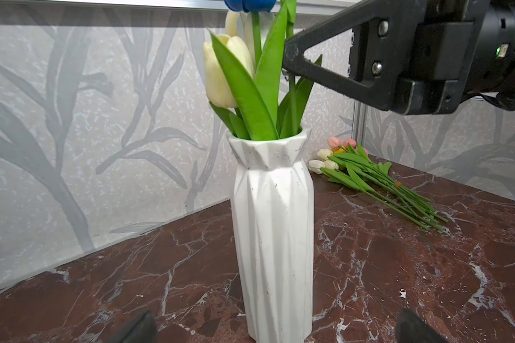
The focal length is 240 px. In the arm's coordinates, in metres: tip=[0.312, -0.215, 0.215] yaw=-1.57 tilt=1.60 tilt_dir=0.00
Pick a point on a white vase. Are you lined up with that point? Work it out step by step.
White vase: pixel (273, 188)
Where the gripper would land, going straight down: below the picture
Offset right in the picture ≈ 0.001 m
Offset up in the picture ≈ 0.110 m
Picture right, in the arm's axes = (cos(yaw), sin(yaw)) = (cos(-1.57), sin(-1.57)) = (0.001, -1.000)
Picture up, in the arm's axes = (-sin(yaw), cos(yaw)) = (1.000, 0.001)
Move = offset right * picture right + offset up * picture up = 0.001 * (0.001, -1.000) + 0.110 * (1.000, 0.001) = (0.110, -0.001) m
Goal = tip + move = (0.312, -0.215) + (0.110, -0.001) = (0.422, -0.216) m
Length of the move = sqrt(0.110^2 + (-0.001)^2) = 0.110 m
Lined up (within 0.02 m)? 0.110 >= 0.02, so no
